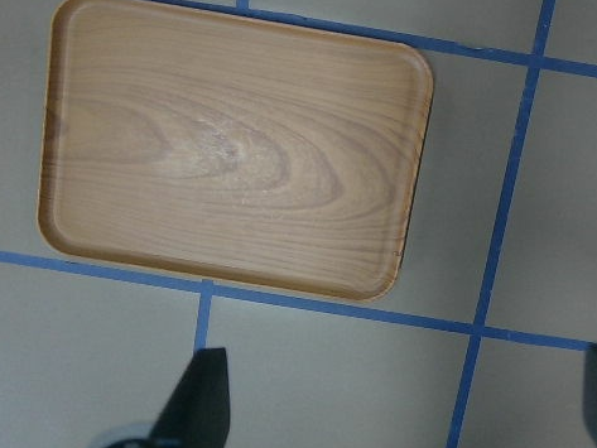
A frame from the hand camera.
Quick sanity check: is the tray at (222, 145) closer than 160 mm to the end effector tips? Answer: No.
